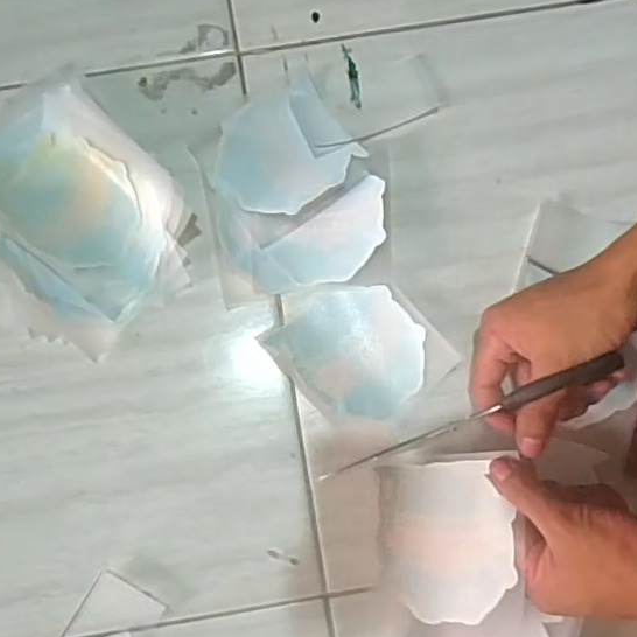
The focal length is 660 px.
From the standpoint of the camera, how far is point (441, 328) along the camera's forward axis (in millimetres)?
457

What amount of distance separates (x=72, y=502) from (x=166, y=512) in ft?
0.21

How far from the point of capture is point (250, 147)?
0.48m

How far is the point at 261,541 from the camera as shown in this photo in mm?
434

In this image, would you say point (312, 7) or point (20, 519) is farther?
point (312, 7)

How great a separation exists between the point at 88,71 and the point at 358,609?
433mm

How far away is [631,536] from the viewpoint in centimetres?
33.7

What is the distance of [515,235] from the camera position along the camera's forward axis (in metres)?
0.48

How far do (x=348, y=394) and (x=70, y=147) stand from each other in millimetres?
266

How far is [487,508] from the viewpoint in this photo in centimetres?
40.7

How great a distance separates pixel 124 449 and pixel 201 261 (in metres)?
0.14

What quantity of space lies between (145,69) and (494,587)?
0.44 metres

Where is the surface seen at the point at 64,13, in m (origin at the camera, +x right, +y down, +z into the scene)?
(-0.197, -0.236, 0.510)

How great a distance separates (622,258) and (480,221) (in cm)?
12.7

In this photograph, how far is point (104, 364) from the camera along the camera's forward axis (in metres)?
0.45

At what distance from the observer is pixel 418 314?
1.499 feet

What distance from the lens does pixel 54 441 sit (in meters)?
0.44

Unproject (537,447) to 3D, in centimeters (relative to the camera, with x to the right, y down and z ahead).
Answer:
(13.0, 7.7, 39.1)

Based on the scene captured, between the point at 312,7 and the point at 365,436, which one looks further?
the point at 312,7

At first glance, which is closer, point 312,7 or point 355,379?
point 355,379

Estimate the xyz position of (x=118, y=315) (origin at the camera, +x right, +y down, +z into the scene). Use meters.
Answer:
(-0.141, -0.002, 0.458)
